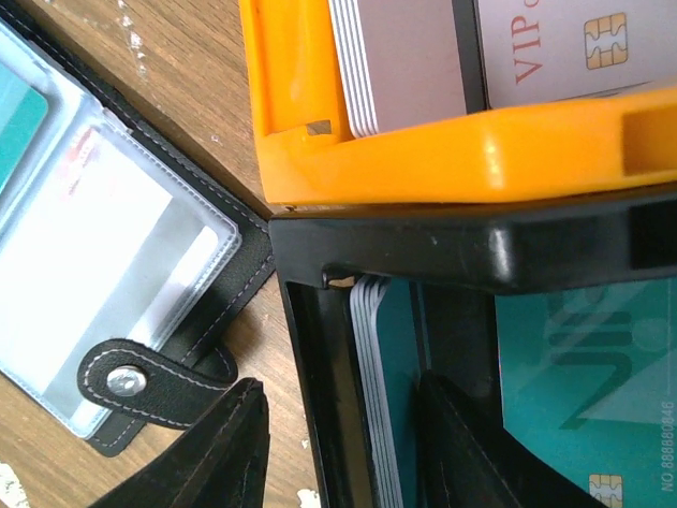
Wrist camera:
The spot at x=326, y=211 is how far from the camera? 8.0 cm
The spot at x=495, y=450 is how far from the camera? 6.1 cm
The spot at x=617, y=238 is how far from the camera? 4.5 cm
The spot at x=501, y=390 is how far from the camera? 12.0 cm
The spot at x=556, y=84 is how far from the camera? 10.3 cm
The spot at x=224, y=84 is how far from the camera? 12.4 cm
